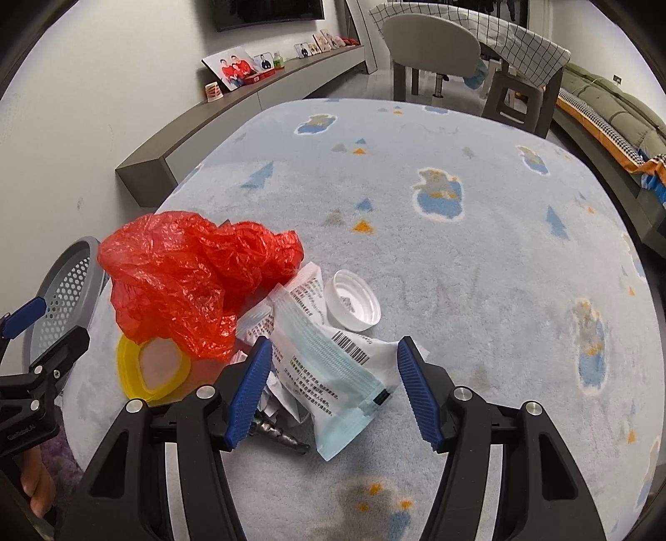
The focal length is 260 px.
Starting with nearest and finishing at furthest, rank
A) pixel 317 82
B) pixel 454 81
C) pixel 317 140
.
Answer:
pixel 317 140
pixel 317 82
pixel 454 81

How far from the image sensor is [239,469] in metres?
0.120

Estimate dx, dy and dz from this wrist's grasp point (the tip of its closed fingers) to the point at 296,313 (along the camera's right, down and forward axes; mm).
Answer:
(-21, -21, 4)

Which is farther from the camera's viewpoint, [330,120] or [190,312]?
[330,120]

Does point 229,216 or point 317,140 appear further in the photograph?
point 317,140

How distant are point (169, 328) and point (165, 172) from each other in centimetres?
69.9

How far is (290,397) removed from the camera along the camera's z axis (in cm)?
12.2

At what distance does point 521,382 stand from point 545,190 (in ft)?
0.853

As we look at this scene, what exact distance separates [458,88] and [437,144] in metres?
2.879

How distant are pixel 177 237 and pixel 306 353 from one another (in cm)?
9.7

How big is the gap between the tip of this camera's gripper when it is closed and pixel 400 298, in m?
0.069

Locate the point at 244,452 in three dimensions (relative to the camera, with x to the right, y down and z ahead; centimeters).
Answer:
(-5.6, 10.4, 12.7)

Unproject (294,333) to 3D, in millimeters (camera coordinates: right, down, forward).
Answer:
(-20, 25, 126)

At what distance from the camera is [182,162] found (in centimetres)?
59.7

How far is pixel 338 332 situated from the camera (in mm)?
119

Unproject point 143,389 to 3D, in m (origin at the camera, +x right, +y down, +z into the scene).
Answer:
(-0.149, 0.082, 0.145)

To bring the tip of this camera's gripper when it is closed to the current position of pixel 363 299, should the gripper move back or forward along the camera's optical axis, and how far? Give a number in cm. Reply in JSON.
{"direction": "forward", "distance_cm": 4.0}

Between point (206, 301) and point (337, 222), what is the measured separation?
137 millimetres

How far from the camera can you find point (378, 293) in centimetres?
17.9

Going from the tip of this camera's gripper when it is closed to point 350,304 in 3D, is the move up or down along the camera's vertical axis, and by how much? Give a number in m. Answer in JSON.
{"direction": "up", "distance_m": 0.024}

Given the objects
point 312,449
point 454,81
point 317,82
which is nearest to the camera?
point 312,449

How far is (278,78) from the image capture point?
0.880m

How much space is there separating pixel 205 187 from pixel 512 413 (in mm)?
354

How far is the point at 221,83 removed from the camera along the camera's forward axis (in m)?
0.794

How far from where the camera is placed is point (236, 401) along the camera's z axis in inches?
2.87

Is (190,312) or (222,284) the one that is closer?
(190,312)

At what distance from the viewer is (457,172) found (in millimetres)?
249
